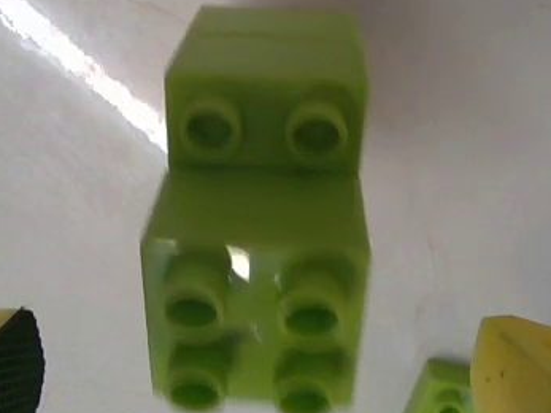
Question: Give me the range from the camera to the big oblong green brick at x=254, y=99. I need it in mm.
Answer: 97 millimeters from the camera.

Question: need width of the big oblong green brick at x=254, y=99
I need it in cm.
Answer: Around 3.1 centimeters, I'd say.

